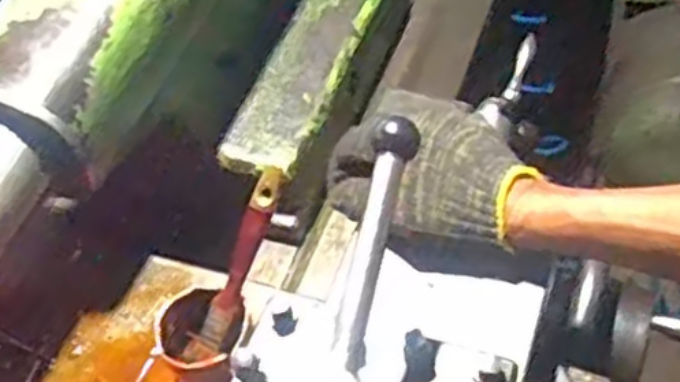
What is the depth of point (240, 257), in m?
0.578
